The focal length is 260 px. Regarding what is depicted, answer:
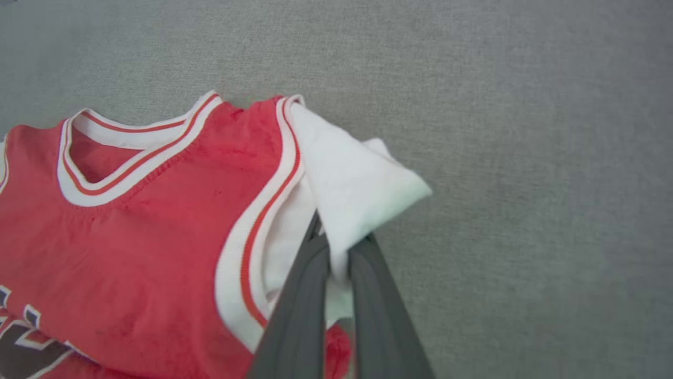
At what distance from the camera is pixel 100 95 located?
220mm

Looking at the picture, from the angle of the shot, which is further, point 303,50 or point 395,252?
point 303,50

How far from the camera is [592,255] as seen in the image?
0.412ft

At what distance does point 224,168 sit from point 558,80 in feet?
0.717

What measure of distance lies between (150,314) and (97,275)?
0.055m

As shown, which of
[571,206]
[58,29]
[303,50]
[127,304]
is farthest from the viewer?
[58,29]

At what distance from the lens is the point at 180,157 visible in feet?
0.577

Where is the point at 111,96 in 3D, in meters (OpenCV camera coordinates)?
(-0.195, -0.078, 0.216)

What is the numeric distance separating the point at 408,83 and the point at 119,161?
0.219m

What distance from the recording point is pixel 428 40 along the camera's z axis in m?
0.176

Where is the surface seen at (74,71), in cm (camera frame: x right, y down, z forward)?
(-25.7, -11.3, 24.0)

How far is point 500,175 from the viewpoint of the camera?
0.142 m

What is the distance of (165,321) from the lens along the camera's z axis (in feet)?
0.483

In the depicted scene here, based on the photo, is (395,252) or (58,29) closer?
(395,252)

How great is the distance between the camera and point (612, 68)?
0.490 ft

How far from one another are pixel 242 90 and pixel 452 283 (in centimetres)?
18.8

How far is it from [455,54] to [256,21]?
0.160m

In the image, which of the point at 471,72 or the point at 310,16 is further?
the point at 310,16

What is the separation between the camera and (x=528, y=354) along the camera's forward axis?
0.121 metres

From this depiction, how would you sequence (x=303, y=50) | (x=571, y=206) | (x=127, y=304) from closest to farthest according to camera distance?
(x=571, y=206) < (x=127, y=304) < (x=303, y=50)

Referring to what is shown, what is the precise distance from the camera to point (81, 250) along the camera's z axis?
176mm

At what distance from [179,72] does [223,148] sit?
0.095 meters

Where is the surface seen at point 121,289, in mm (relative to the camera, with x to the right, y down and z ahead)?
(-138, 67, 161)
